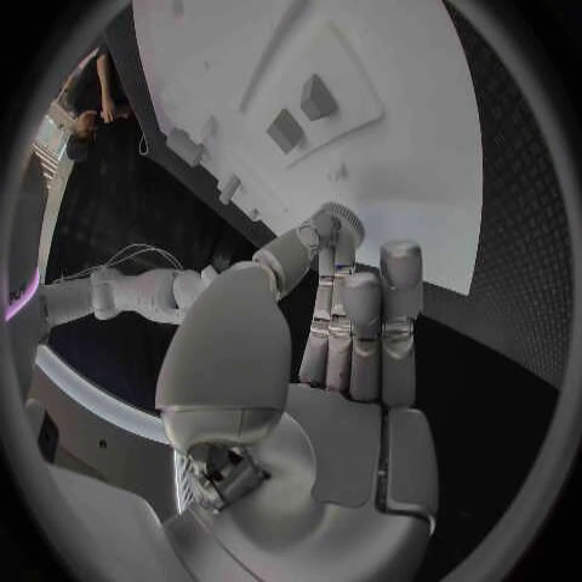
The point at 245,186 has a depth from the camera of 220 mm.
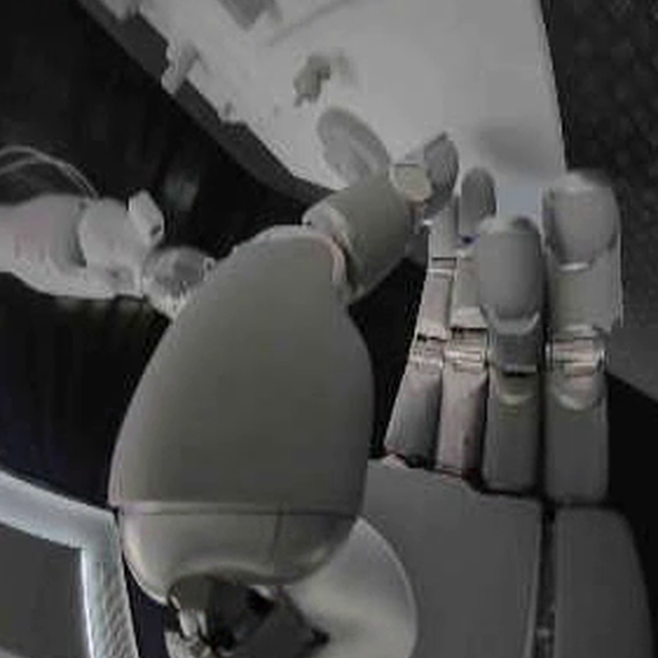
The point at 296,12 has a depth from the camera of 115 mm.
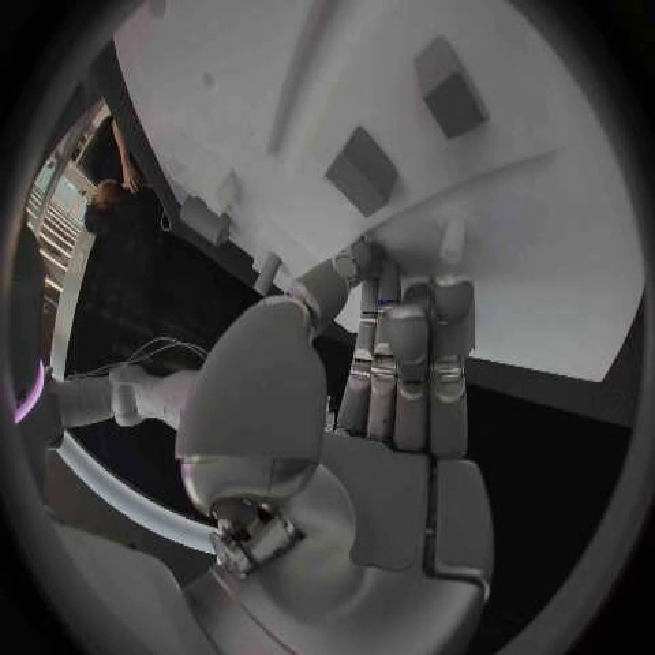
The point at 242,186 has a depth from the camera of 123 mm.
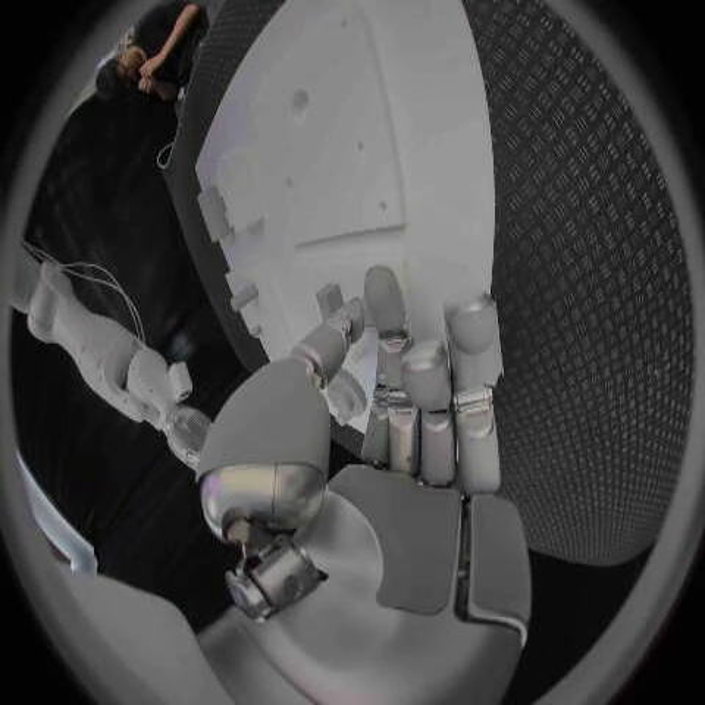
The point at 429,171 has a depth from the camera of 82 mm.
